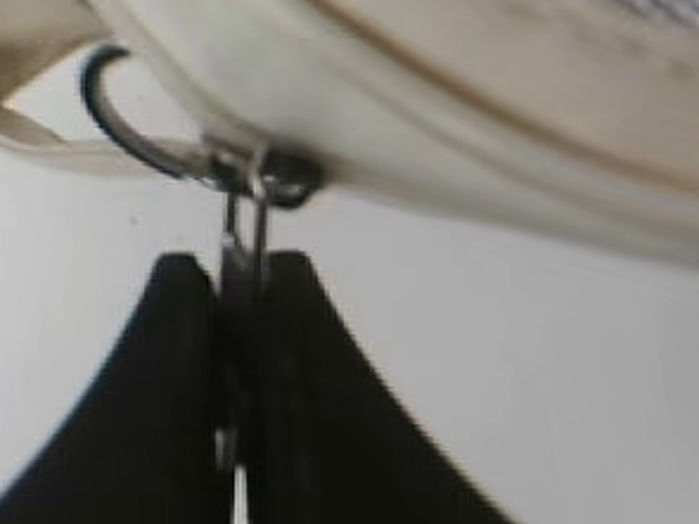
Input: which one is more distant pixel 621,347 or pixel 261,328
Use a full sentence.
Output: Of pixel 621,347 and pixel 261,328, the camera is farther from pixel 621,347.
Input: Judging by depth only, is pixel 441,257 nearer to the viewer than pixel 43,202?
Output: Yes
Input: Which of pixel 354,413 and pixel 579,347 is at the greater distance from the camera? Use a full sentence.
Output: For pixel 354,413 versus pixel 579,347, the deeper object is pixel 579,347.
